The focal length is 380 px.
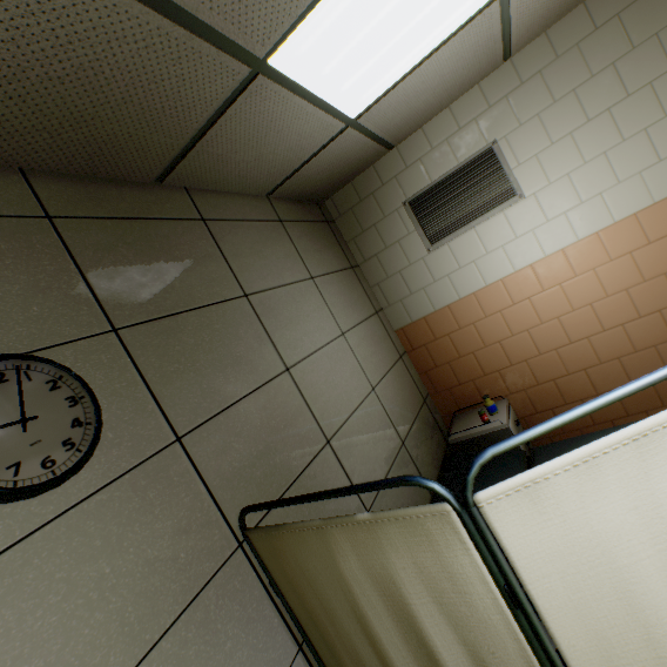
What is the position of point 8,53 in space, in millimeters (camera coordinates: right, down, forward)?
(-893, -770, 1068)

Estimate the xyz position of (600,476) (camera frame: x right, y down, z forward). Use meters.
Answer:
(0.60, 0.32, 0.83)

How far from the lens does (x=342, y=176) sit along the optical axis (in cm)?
331

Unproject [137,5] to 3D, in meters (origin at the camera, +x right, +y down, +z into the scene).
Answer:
(-0.57, -0.95, 1.13)

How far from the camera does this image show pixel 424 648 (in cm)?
109

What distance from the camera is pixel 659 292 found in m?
2.81

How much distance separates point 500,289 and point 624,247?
898 millimetres

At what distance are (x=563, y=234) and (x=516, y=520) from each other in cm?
281

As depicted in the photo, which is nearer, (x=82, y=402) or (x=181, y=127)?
(x=82, y=402)

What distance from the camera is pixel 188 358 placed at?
5.48ft

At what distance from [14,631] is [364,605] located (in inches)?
36.3

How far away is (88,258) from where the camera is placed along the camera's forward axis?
59.3 inches

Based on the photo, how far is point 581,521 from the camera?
846mm

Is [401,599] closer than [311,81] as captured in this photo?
Yes

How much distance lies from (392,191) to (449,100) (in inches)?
31.5

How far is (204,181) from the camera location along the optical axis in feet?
7.26

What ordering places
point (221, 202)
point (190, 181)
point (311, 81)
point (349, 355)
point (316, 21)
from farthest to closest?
point (349, 355)
point (221, 202)
point (190, 181)
point (311, 81)
point (316, 21)

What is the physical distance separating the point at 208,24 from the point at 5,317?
1167 millimetres

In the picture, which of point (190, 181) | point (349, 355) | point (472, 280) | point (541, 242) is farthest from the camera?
point (472, 280)

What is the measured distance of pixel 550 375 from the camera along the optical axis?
3.27 metres

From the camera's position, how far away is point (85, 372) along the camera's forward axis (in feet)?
4.29

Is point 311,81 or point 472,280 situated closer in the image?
point 311,81

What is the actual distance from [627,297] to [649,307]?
164 millimetres
